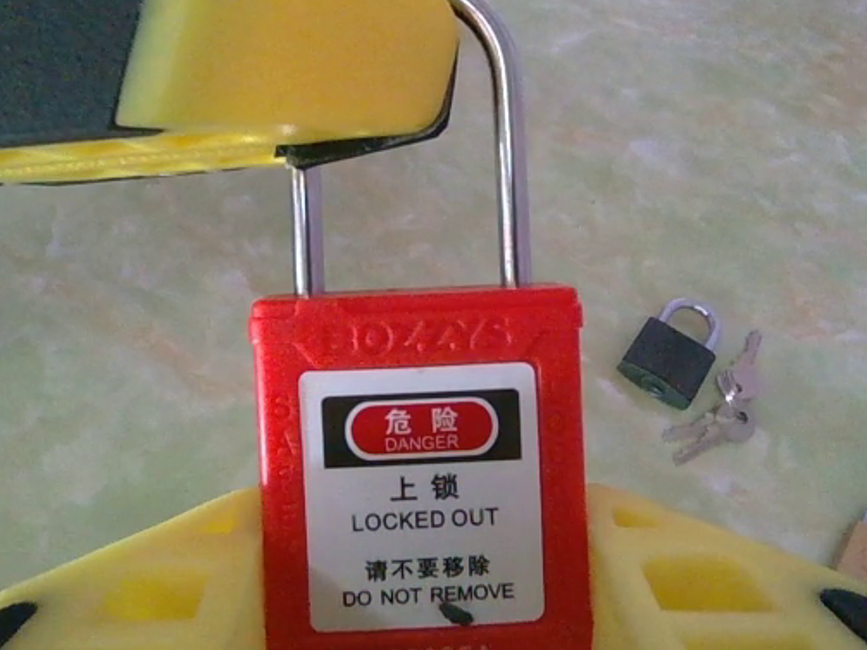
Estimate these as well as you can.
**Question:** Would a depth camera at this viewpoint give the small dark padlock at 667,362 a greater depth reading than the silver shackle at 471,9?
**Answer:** Yes.

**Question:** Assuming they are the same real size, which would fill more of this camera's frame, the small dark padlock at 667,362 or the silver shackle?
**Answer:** The silver shackle.

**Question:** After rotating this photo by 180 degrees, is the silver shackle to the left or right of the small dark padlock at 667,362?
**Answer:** Right.

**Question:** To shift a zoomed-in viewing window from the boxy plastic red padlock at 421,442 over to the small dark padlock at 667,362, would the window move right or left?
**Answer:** Right.

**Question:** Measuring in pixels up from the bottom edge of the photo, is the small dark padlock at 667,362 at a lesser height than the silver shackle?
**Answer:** Yes.

